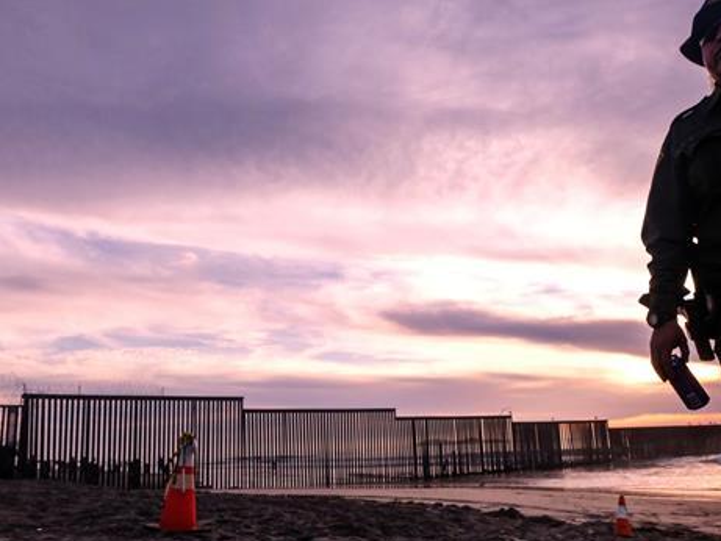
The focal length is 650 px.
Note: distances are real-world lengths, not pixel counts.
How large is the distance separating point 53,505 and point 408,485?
1155cm

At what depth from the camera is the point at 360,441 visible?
62.2 ft

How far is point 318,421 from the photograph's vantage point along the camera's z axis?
1838cm

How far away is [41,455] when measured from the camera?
1425 centimetres

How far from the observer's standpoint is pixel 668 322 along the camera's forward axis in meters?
2.58

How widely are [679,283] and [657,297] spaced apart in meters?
0.12

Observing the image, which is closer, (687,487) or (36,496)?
(36,496)

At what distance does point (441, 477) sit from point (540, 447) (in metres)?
5.97

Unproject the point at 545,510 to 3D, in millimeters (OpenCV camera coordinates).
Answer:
(2574, 3364, 8672)

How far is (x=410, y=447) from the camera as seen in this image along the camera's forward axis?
65.1ft

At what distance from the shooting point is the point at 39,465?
14074 millimetres

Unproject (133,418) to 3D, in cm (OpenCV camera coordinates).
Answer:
(-541, 361, 1541)

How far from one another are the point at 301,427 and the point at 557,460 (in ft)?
37.6

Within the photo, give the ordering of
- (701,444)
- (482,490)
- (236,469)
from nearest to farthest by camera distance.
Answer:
(482,490) < (236,469) < (701,444)

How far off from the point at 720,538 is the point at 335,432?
44.4 ft

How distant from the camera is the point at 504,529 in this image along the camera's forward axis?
6.19 m

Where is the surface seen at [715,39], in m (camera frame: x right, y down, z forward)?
(1.46, -0.93, 2.76)

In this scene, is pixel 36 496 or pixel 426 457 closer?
pixel 36 496

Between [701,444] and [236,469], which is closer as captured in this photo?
[236,469]

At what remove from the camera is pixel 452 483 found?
17.7 metres

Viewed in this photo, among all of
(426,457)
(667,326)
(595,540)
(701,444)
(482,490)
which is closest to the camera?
(667,326)

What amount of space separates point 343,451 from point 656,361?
16.7m

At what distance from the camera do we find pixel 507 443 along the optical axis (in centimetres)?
2264
